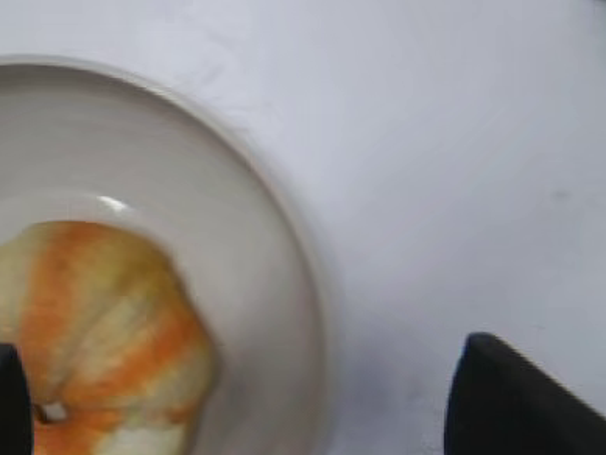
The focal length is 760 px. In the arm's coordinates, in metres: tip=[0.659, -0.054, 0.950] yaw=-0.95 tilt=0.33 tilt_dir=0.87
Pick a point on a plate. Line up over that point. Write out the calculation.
Plate: at (262, 256)
Where the gripper would land: (271, 265)
Error right in the image ≈ -0.003 m
Error up in the image ≈ 0.004 m
Image right, in the arm's axes = (cos(yaw), sin(yaw)) = (cos(-0.95), sin(-0.95)) = (0.582, -0.813)
Image up, in the arm's axes = (-sin(yaw), cos(yaw)) = (0.813, 0.582)
Move = error right * image right + error up * image up = -0.003 * (0.582, -0.813) + 0.004 * (0.813, 0.582) = (0.002, 0.005) m
New position = tip + move = (0.659, -0.054) + (0.002, 0.005) = (0.661, -0.049) m
Length of the move = sqrt(0.002^2 + 0.005^2) = 0.005 m
Lined up already (within 0.02 m)? 0.005 < 0.02, so yes
